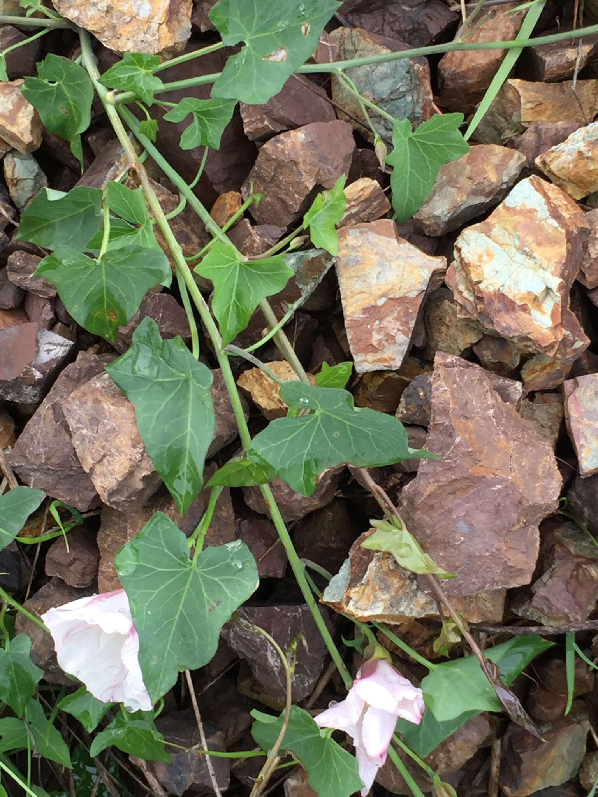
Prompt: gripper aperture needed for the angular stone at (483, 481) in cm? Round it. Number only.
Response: 5

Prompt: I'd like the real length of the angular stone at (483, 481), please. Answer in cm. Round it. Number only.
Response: 8

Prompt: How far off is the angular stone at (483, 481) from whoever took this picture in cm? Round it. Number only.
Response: 33

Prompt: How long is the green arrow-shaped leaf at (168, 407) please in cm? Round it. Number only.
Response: 6

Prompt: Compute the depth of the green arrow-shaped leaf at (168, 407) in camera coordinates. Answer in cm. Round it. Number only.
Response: 29

